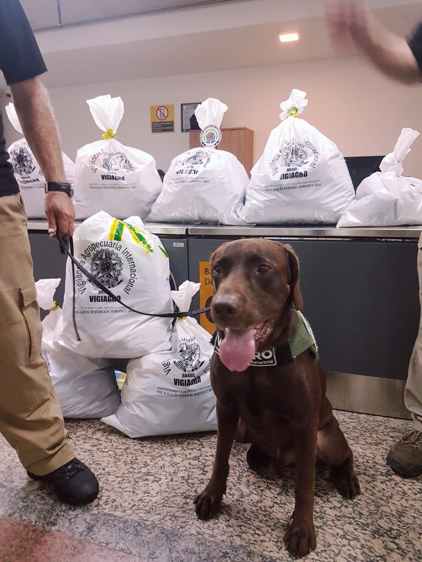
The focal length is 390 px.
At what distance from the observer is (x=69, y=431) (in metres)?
1.59

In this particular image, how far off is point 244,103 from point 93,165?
13.6 ft

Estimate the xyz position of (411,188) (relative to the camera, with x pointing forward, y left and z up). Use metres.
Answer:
(1.58, -0.82, 0.38)

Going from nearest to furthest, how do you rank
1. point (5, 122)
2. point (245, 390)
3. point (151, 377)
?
point (245, 390) → point (151, 377) → point (5, 122)

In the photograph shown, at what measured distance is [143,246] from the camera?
159 centimetres

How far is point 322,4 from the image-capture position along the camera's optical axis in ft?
1.97

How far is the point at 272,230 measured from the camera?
5.56 ft

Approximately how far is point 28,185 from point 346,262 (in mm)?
1683

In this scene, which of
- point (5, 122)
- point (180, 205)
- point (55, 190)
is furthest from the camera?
point (5, 122)

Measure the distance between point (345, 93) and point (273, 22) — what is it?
1.64m

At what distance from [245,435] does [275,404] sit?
0.38 metres

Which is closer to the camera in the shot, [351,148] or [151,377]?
[151,377]

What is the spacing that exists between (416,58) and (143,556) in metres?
1.34

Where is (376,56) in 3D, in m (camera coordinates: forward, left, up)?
(0.76, -0.33, 0.44)

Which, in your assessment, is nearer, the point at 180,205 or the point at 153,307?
the point at 153,307

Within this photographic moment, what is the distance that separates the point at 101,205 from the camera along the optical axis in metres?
1.99

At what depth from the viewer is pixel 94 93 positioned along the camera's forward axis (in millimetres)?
6191

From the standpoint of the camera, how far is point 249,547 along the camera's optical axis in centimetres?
104

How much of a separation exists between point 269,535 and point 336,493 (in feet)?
0.95

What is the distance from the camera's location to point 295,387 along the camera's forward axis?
1016 mm

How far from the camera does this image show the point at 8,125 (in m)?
6.76

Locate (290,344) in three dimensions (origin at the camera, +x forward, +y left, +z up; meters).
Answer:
(1.04, -0.21, -0.17)

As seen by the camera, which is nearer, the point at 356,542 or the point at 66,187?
the point at 356,542
